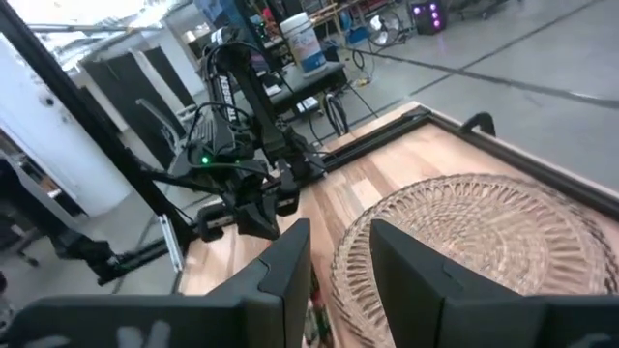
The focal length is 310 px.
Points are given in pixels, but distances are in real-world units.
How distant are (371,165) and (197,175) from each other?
0.425 m

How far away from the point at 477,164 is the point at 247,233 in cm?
46.1

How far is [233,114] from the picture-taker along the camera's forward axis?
24.80 inches

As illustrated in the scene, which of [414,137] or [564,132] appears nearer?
[414,137]

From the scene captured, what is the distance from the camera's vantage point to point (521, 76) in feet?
9.011

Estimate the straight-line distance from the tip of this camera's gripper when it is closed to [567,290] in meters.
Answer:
0.401

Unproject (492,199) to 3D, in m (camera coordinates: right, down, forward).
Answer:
(0.304, 0.039, 0.525)

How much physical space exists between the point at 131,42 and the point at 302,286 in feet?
18.195

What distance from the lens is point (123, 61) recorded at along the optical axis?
348.4 cm

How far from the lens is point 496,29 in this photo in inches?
154.57

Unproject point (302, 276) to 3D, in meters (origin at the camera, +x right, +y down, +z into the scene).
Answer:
(-0.002, 0.026, 0.081)

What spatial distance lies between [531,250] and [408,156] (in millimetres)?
369

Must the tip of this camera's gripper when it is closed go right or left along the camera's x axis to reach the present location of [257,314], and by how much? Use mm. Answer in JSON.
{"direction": "left", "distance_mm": 18}

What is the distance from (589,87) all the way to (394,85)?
1905 mm

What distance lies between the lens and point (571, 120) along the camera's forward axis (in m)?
2.030

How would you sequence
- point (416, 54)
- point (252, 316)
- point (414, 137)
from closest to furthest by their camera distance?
point (252, 316)
point (414, 137)
point (416, 54)

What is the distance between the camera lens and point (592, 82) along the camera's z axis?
2.263m

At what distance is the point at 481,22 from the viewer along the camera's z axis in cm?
440.5

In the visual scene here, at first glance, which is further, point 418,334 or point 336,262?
point 336,262

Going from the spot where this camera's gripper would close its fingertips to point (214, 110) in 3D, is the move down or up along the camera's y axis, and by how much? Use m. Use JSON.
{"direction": "up", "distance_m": 0.143}

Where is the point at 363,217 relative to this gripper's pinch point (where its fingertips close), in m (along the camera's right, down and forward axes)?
(0.092, 0.064, 0.518)

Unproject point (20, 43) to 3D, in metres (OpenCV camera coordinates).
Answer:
(-0.568, -0.259, 0.610)

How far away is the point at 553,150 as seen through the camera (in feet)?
6.169

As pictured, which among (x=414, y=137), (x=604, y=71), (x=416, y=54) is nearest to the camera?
(x=414, y=137)

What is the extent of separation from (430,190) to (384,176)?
0.133m

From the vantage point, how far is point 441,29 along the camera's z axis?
15.685 feet

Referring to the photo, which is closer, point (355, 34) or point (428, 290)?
point (428, 290)
